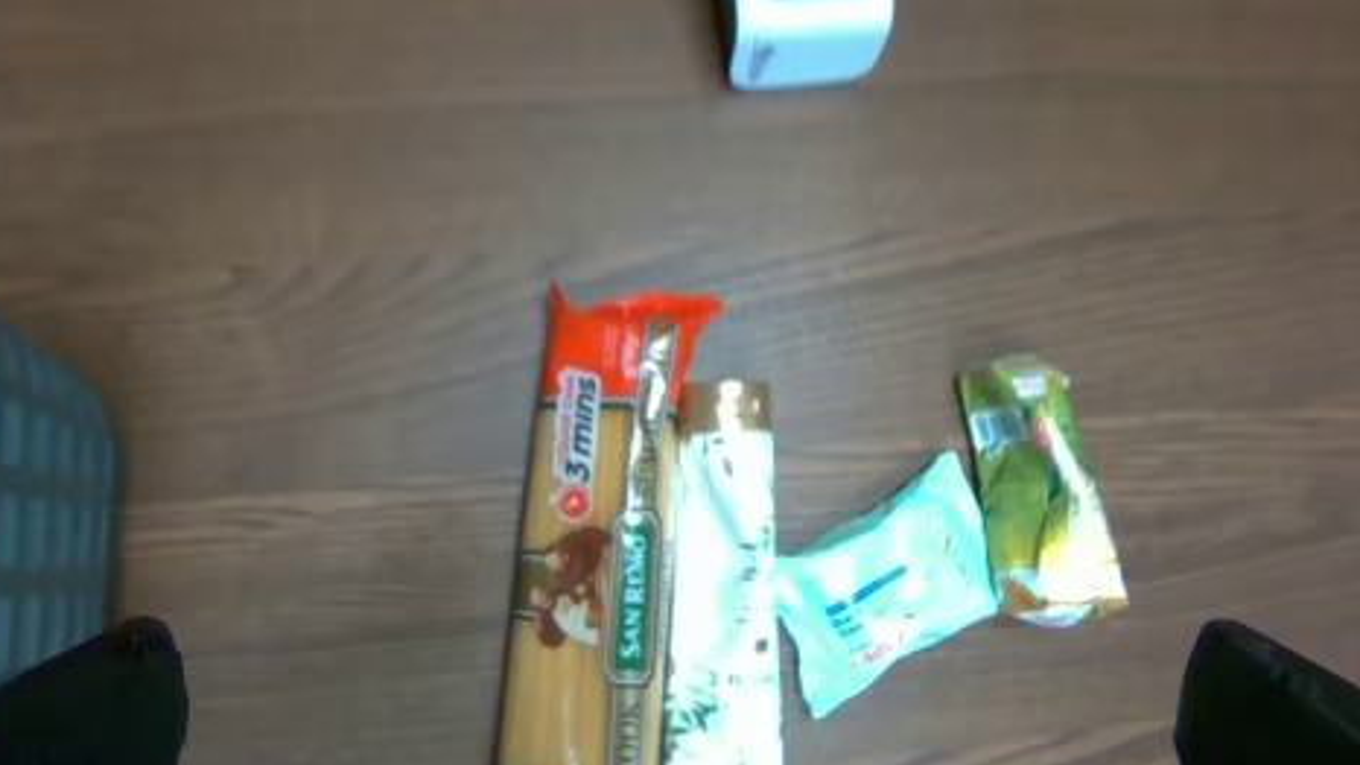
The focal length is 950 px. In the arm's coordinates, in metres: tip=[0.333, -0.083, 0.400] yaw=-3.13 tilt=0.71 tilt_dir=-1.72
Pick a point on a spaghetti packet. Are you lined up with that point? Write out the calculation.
Spaghetti packet: at (588, 640)
Going straight down, the gripper lands at: (555, 595)
Offset right in the picture ≈ 0.016 m
Offset up in the picture ≈ -0.020 m
Picture right, in the arm's axes = (cos(yaw), sin(yaw)) = (cos(-3.13), sin(-3.13)) = (-1.000, -0.012)
Picture up, in the arm's axes = (-sin(yaw), cos(yaw)) = (0.012, -1.000)
Move = offset right * picture right + offset up * picture up = 0.016 * (-1.000, -0.012) + (-0.020) * (0.012, -1.000) = (-0.016, 0.020) m
Target = tip + move = (0.333, -0.083) + (-0.016, 0.020) = (0.317, -0.063) m
Distance to move = sqrt((-0.016)^2 + 0.020^2) = 0.026 m
Lined up (within 0.02 m)? 0.026 >= 0.02, so no
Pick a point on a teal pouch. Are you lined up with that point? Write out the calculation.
Teal pouch: at (885, 585)
Going straight down, the gripper lands at: (555, 595)
Offset right in the picture ≈ 0.167 m
Offset up in the picture ≈ 0.005 m
Picture right, in the arm's axes = (cos(yaw), sin(yaw)) = (cos(-3.13), sin(-3.13)) = (-1.000, -0.012)
Picture up, in the arm's axes = (-sin(yaw), cos(yaw)) = (0.012, -1.000)
Move = offset right * picture right + offset up * picture up = 0.167 * (-1.000, -0.012) + 0.005 * (0.012, -1.000) = (-0.167, -0.007) m
Target = tip + move = (0.333, -0.083) + (-0.167, -0.007) = (0.166, -0.090) m
Distance to move = sqrt((-0.167)^2 + (-0.007)^2) = 0.167 m
Lined up (within 0.02 m)? 0.167 >= 0.02, so no
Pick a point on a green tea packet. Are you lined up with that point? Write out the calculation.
Green tea packet: at (1049, 527)
Going straight down, the gripper lands at: (555, 595)
Offset right in the picture ≈ 0.246 m
Offset up in the picture ≈ 0.034 m
Picture right, in the arm's axes = (cos(yaw), sin(yaw)) = (cos(-3.13), sin(-3.13)) = (-1.000, -0.012)
Picture up, in the arm's axes = (-sin(yaw), cos(yaw)) = (0.012, -1.000)
Move = offset right * picture right + offset up * picture up = 0.246 * (-1.000, -0.012) + 0.034 * (0.012, -1.000) = (-0.246, -0.037) m
Target = tip + move = (0.333, -0.083) + (-0.246, -0.037) = (0.087, -0.120) m
Distance to move = sqrt((-0.246)^2 + (-0.037)^2) = 0.249 m
Lined up (within 0.02 m)? 0.249 >= 0.02, so no
